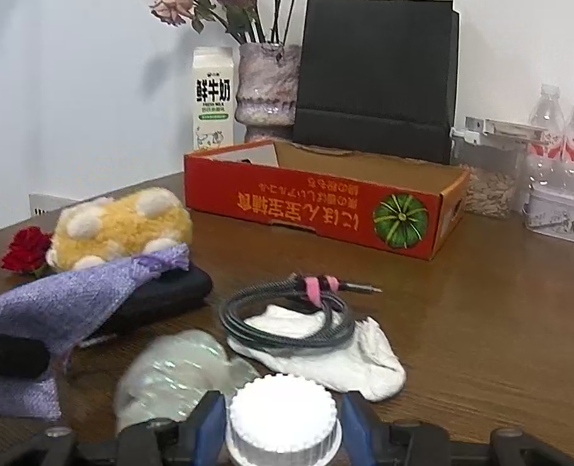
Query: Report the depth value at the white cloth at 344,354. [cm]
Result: 27.7 cm
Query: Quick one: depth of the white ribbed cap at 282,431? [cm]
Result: 12.7 cm
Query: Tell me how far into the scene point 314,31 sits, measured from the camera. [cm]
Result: 73.2 cm
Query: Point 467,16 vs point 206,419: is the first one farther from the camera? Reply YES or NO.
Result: YES
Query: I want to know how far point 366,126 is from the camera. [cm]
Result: 72.8 cm
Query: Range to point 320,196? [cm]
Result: 50.9 cm
